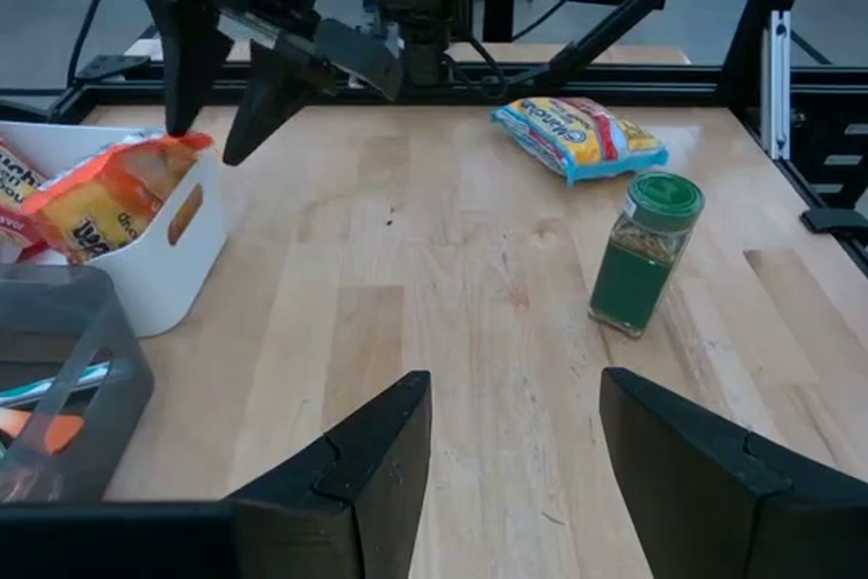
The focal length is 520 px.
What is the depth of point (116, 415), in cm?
29.2
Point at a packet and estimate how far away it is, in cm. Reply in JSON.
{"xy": [94, 208], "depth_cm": 28.4}
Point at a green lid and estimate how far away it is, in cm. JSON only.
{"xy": [664, 195], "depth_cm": 30.4}
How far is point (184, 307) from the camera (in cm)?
36.6
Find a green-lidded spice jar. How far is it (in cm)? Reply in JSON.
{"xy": [650, 234], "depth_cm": 30.6}
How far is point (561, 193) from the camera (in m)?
0.479
